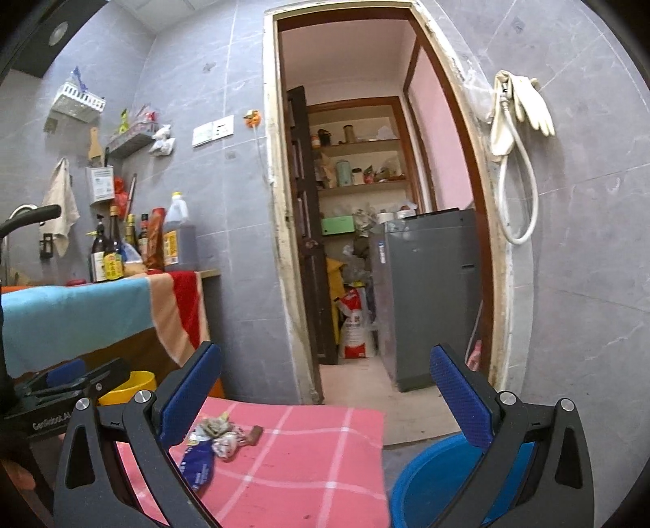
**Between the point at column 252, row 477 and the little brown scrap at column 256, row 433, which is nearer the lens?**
The point at column 252, row 477

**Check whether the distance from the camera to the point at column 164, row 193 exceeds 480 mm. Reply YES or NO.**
YES

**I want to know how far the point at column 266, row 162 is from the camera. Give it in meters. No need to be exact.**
About 0.69 m

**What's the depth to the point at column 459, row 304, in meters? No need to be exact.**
About 1.00 m

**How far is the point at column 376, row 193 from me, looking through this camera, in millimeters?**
About 1887 mm

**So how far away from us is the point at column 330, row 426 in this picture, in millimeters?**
About 291 mm

